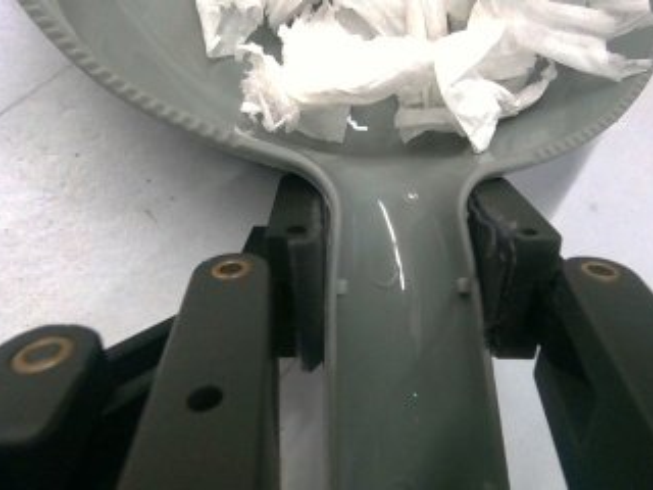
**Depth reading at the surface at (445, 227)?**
9.3 cm

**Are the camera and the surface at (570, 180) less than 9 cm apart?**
nope

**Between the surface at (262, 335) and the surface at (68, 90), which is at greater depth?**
the surface at (68, 90)

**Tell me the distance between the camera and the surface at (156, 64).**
10.8 cm

